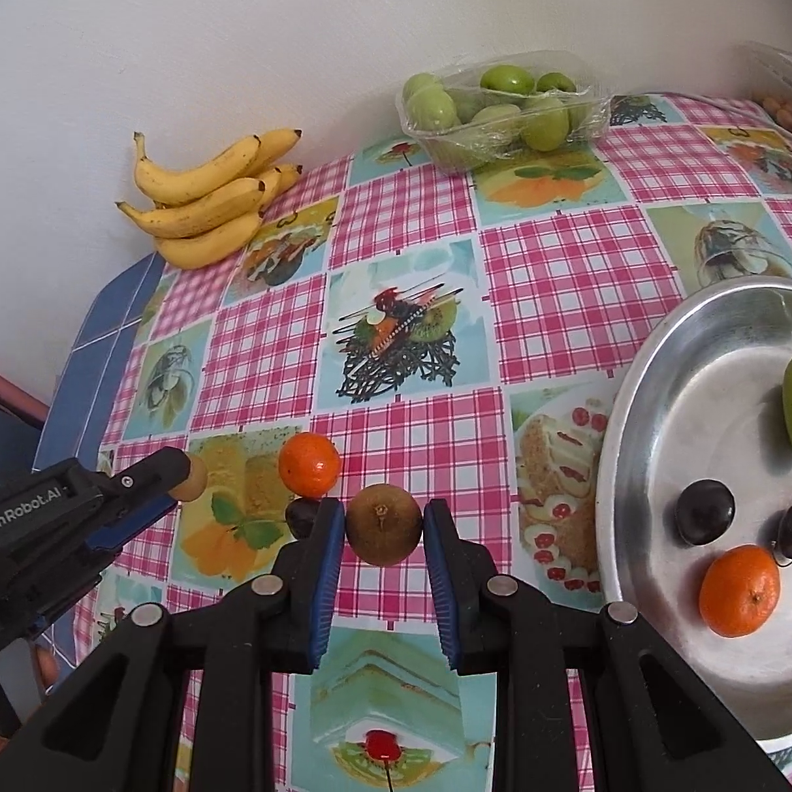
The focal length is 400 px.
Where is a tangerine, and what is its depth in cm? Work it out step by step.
Position in the image: (307, 460)
Opposite edges: (282, 446), (335, 481)
Size in the image = √((335 − 282)² + (481 − 446)²) = 64 px
Actual size ≈ 3.5 cm
Distance from the camera = focal length × actual size ÷ size in the image = 400 × 3.5 ÷ 64 = 21.9 cm
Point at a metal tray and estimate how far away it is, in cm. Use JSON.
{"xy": [699, 395], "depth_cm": 16.0}
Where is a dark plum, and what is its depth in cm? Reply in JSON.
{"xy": [706, 501], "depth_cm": 12.6}
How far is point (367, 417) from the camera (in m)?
0.24
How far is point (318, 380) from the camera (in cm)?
27.3
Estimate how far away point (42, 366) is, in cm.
87.9
